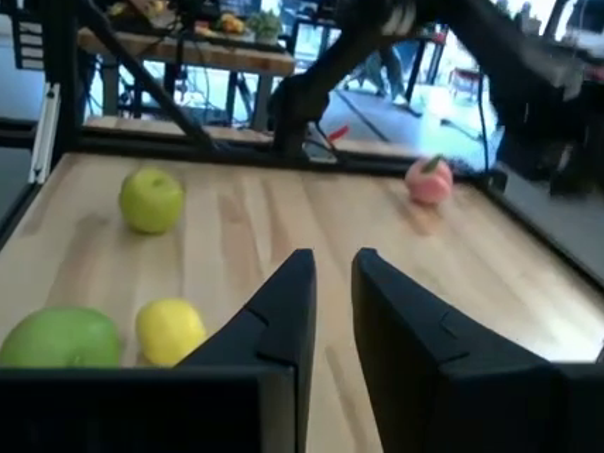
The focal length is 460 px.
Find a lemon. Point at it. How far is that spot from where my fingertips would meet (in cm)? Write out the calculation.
Where the fingertips would meet: pixel (345, 278), depth ~ 10.9 cm
Lemon: pixel (168, 319), depth ~ 37.3 cm
Ahead = object depth - fingertip depth = 37.3 - 10.9 = 26.4 cm
Right of the fingertips ~ -11.7 cm
Down from the fingertips ~ 7.8 cm
Straight-line distance = sqrt(ahead**2 + right**2 + down**2) = sqrt(26.4**2 + (-11.7)**2 + 7.8**2) = 29.9 cm
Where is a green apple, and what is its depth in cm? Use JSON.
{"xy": [65, 337], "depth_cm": 31.9}
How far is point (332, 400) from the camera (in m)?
0.387
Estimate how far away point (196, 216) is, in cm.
62.0
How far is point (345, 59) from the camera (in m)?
0.628
